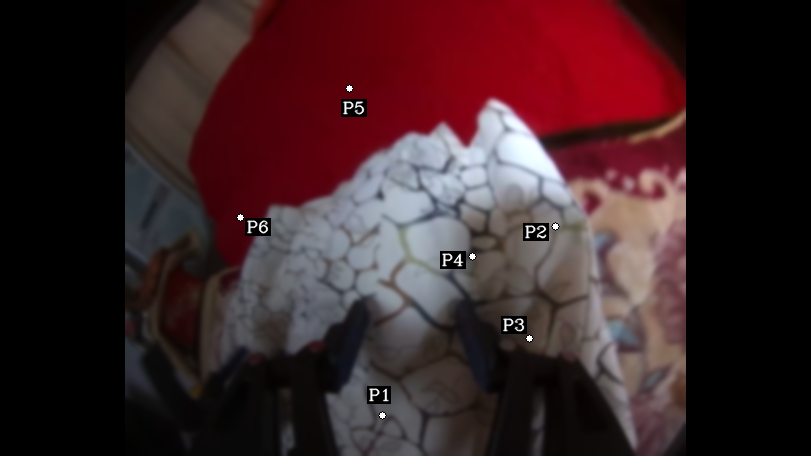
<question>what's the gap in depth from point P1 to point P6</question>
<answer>13 inches.</answer>
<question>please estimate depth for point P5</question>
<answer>9 inches.</answer>
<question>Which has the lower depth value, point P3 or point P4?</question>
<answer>Point P3.</answer>
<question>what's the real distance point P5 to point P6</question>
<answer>17 inches.</answer>
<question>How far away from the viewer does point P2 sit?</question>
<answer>4 inches.</answer>
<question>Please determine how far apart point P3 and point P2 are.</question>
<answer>2 inches.</answer>
